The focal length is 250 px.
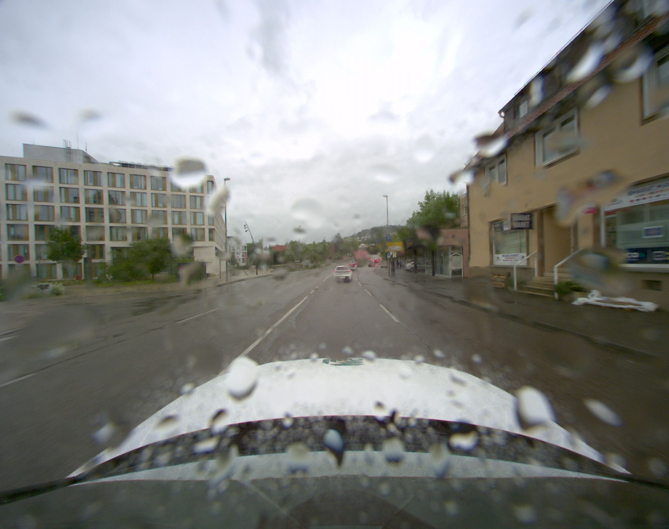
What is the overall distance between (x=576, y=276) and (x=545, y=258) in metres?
1.56

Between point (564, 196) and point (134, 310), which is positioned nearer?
point (564, 196)

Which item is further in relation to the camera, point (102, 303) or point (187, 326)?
point (102, 303)

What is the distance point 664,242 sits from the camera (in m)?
6.75

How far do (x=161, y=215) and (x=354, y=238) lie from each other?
133ft

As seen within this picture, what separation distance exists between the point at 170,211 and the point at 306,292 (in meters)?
48.5

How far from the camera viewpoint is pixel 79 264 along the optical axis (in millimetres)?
44282

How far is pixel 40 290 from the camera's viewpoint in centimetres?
2022

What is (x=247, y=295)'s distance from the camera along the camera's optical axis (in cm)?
1421

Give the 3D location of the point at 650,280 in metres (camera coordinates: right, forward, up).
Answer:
(8.49, 6.84, -0.48)

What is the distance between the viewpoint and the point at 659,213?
6.82 meters

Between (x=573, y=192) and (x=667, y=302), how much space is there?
420 centimetres

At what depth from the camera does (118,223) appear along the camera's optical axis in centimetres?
4621

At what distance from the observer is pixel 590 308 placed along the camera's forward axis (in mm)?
7092

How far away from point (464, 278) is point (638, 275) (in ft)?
49.8

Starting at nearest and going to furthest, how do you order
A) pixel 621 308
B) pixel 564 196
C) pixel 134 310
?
1. pixel 621 308
2. pixel 564 196
3. pixel 134 310

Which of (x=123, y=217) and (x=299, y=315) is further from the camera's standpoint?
(x=123, y=217)

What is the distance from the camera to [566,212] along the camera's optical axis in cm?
998

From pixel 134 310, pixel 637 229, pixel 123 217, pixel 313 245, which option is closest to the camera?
pixel 637 229

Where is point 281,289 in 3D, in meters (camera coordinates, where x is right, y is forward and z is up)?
(-3.74, 16.26, -1.72)

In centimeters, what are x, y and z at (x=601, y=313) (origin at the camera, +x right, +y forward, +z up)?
(679, 648, -129)

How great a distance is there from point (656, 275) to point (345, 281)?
17.1 metres

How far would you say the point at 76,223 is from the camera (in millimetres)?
44054
